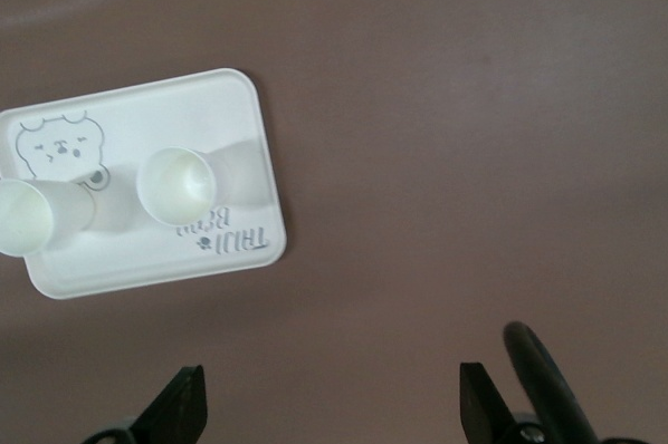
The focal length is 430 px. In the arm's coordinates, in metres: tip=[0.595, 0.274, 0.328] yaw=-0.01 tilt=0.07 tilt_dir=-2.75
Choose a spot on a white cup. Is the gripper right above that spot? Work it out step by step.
White cup: pixel (46, 224)
Going straight down, the gripper lands at: (365, 223)
Error right in the image ≈ -0.313 m
Error up in the image ≈ 0.014 m
Image right, in the arm's axes = (cos(yaw), sin(yaw)) = (cos(-0.01), sin(-0.01)) = (1.000, -0.010)
Image up, in the arm's axes = (-sin(yaw), cos(yaw)) = (0.010, 1.000)
Move = error right × image right + error up × image up = -0.313 × (1.000, -0.010) + 0.014 × (0.010, 1.000) = (-0.313, 0.017) m
Target = tip + move = (0.595, 0.274) + (-0.313, 0.017) = (0.282, 0.291) m
Distance to move = √((-0.313)² + 0.017²) = 0.313 m
Lined up (within 0.02 m)? 0.313 ≥ 0.02, so no
